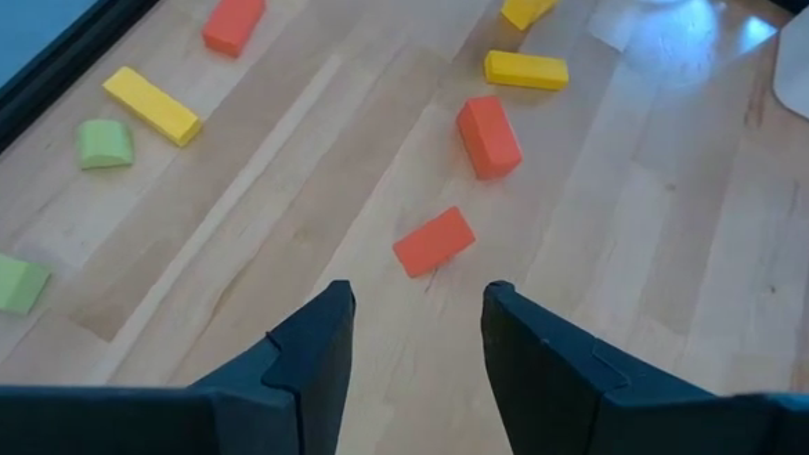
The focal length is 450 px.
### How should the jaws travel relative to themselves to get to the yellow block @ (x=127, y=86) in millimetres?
196 millimeters left; 42 millimeters up; 254 millimeters forward

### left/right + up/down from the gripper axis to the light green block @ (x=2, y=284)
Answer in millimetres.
232 millimeters left; 66 millimeters down

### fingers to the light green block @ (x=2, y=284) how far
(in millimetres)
279 millimeters

